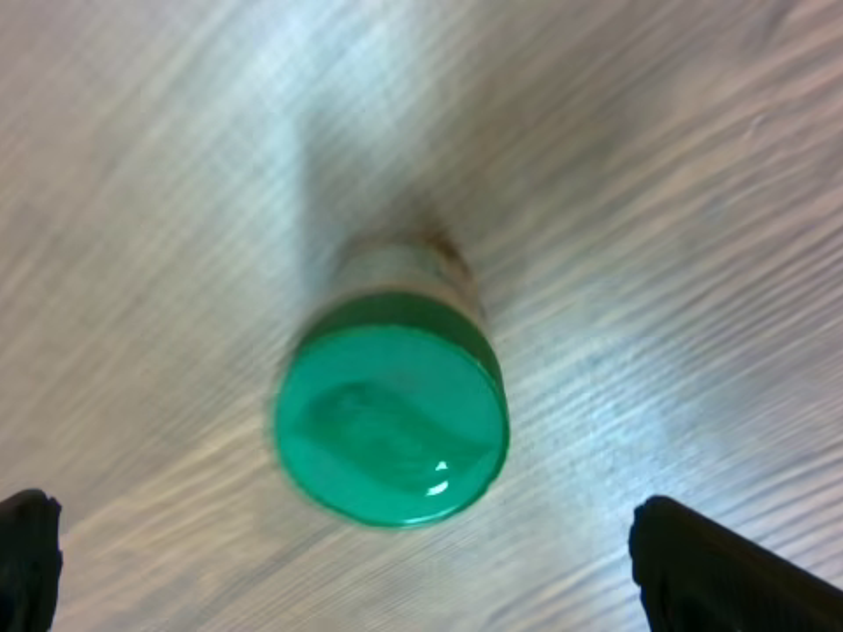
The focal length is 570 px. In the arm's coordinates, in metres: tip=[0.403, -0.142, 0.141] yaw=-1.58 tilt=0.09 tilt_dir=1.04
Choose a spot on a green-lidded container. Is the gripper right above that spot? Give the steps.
Green-lidded container: at (390, 427)
Going straight down, the gripper lands at: (377, 359)
Gap right in the picture ≈ 0.003 m
Gap up in the picture ≈ -0.021 m
Picture right, in the arm's axes = (cos(yaw), sin(yaw)) = (cos(-1.58), sin(-1.58)) = (-0.009, -1.000)
Picture up, in the arm's axes = (-sin(yaw), cos(yaw)) = (1.000, -0.009)
Move = gap right × picture right + gap up × picture up = 0.003 × (-0.009, -1.000) + (-0.021) × (1.000, -0.009) = (-0.021, -0.003) m
Target = tip + move = (0.403, -0.142) + (-0.021, -0.003) = (0.382, -0.145) m
Length of the move = √((-0.021)² + (-0.003)²) = 0.021 m
Lined up (within 0.02 m)? 0.021 ≥ 0.02, so no
